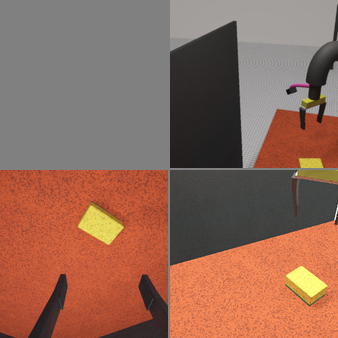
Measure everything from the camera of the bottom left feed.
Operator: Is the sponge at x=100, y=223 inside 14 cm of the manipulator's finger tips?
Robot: nope
